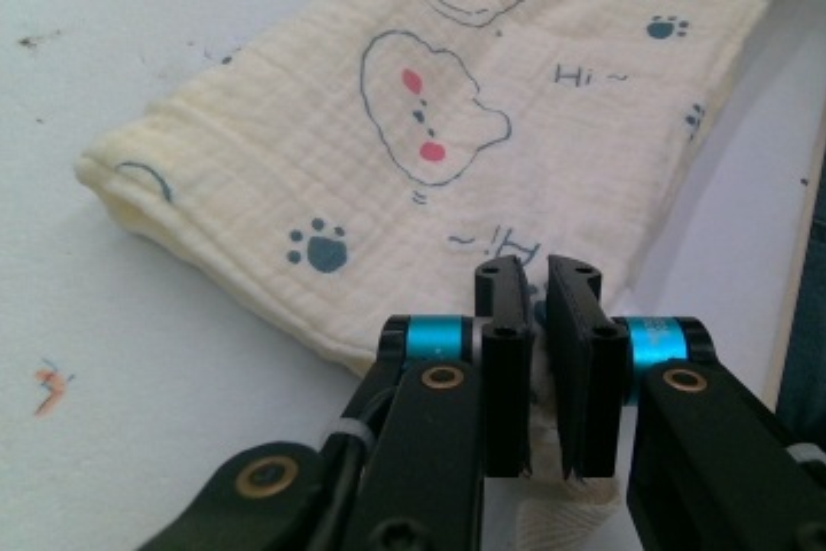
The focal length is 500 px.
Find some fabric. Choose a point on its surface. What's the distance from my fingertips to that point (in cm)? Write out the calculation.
Where the fingertips would meet: at (526, 308), depth ≈ 11.4 cm
Fabric: at (418, 138), depth ≈ 15.8 cm
Ahead = object depth - fingertip depth = 15.8 - 11.4 = 4.4 cm
Right of the fingertips ≈ -3.0 cm
Down from the fingertips ≈ -5.1 cm
Total distance = √(ahead² + right² + down²) = √(4.4² + (-3.0)² + (-5.1)²) = 7.4 cm
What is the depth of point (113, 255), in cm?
13.2
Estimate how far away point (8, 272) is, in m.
0.13
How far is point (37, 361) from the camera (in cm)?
11.5
